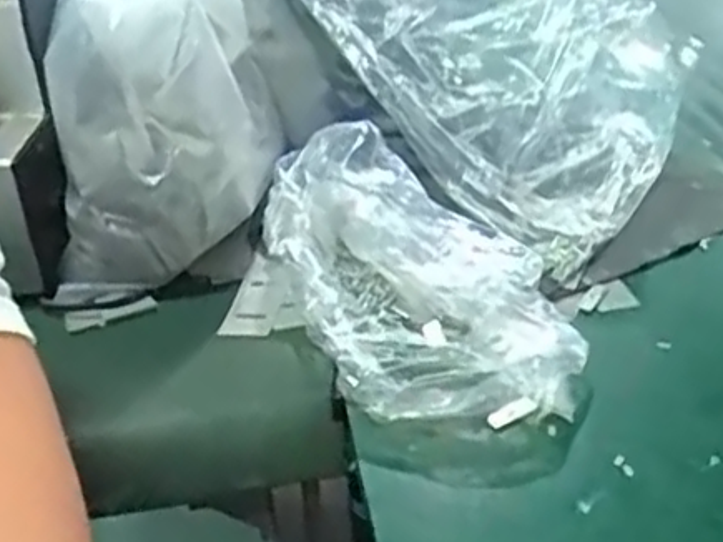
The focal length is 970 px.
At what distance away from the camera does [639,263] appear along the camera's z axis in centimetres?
52.6

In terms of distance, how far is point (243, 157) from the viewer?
1.772ft

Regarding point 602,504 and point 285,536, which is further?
point 285,536

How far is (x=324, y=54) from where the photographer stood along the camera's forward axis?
24.52 inches

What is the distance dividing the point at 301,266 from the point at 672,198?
0.243 metres

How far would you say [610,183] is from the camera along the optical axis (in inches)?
23.51

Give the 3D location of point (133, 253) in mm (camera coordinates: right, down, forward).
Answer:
(-114, -9, 494)

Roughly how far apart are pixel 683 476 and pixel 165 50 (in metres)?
0.333

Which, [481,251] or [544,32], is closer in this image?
[481,251]

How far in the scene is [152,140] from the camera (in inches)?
19.32

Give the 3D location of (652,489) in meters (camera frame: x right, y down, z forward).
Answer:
(0.119, 0.090, 0.390)

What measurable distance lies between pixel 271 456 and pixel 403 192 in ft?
0.505

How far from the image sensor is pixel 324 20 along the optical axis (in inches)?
24.25

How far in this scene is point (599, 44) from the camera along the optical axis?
2.094ft

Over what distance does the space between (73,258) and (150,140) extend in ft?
0.240

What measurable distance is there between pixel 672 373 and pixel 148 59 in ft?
1.020

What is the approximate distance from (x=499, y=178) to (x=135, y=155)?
21.5 cm

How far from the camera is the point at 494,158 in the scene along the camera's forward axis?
1.986ft

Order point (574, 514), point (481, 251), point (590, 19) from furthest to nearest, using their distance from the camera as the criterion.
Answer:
1. point (590, 19)
2. point (481, 251)
3. point (574, 514)

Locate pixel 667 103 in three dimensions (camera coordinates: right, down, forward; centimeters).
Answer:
(21.5, -11.8, 67.4)

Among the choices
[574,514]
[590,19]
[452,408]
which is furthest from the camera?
[590,19]

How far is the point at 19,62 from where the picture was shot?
50.5cm

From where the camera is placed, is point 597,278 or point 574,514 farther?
point 597,278
